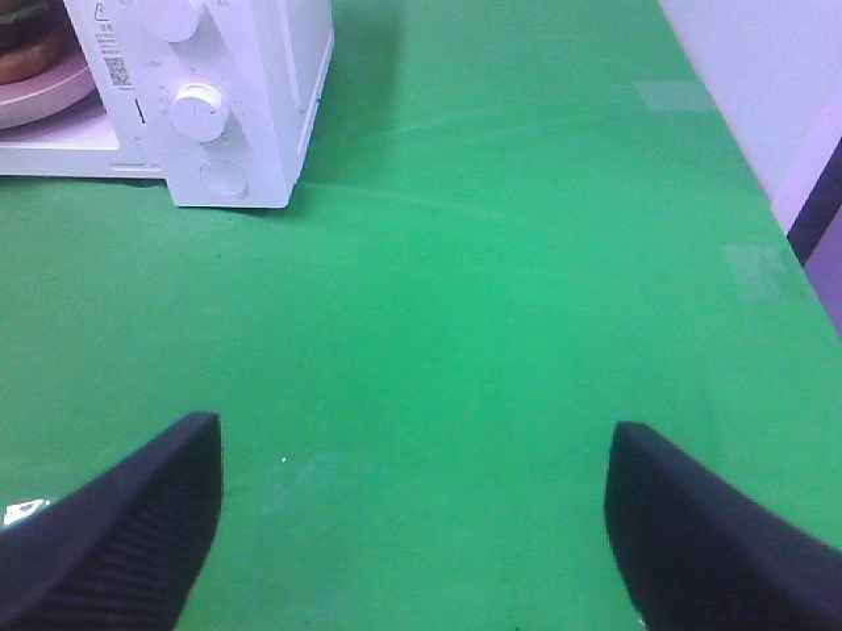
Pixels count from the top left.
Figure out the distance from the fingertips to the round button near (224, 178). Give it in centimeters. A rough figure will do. About 44 cm from the round button near (224, 178).
